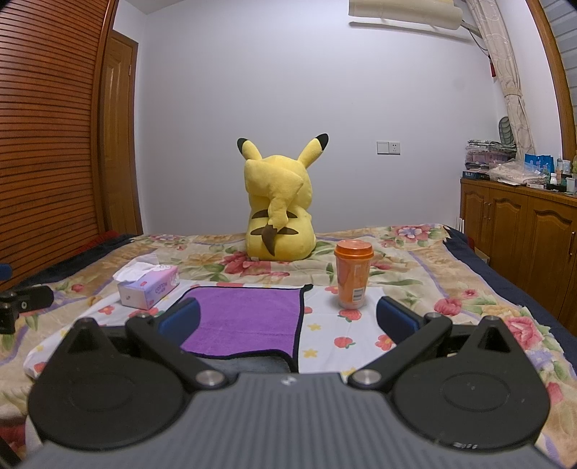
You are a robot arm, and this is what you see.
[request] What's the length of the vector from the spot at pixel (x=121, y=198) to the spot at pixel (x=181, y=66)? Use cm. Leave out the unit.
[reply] 116
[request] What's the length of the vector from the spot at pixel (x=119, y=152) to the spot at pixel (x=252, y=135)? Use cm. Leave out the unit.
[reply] 108
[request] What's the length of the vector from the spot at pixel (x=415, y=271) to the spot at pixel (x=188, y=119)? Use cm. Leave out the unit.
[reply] 188
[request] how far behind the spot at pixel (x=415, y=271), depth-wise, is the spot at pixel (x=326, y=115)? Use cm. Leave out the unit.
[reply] 98
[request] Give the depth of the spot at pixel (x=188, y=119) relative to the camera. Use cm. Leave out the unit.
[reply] 181
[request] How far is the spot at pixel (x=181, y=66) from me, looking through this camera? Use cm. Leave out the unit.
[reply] 170
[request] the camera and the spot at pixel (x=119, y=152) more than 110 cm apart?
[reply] Yes
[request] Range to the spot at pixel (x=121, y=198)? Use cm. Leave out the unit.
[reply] 178
